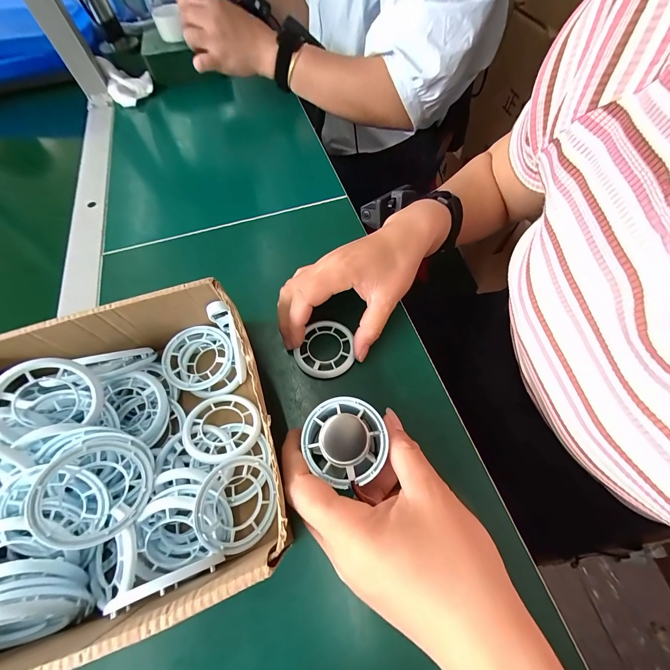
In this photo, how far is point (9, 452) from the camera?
17.9cm

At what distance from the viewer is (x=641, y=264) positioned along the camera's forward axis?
163 mm

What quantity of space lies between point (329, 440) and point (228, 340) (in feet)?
0.426

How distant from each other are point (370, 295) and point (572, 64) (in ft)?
0.663

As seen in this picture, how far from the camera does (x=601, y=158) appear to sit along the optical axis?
0.177m

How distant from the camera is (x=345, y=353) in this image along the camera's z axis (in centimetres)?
26.9

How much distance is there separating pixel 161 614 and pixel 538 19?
1.110 meters

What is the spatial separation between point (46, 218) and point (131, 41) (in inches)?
16.86

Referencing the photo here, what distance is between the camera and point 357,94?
1.523 ft

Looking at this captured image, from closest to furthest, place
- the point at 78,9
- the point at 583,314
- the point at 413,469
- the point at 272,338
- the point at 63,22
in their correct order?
the point at 413,469, the point at 583,314, the point at 272,338, the point at 63,22, the point at 78,9

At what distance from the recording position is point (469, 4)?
0.369 meters

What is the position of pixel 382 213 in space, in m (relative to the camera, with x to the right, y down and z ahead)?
(0.052, -0.134, 0.325)

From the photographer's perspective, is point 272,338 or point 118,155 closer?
point 272,338

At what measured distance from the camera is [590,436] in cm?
20.0

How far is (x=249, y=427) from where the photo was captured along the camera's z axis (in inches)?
9.33

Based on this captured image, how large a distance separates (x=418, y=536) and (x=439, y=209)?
26.7 centimetres

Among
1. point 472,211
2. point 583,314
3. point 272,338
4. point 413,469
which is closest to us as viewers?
point 413,469

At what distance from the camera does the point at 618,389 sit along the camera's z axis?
177mm

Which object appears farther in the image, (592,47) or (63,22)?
(63,22)

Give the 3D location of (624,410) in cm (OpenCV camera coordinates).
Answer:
(17.2, 4.5, 17.6)

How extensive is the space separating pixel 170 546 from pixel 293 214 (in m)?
0.347

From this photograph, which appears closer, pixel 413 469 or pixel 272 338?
pixel 413 469

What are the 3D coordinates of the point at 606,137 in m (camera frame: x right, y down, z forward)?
(0.159, -0.116, 0.173)
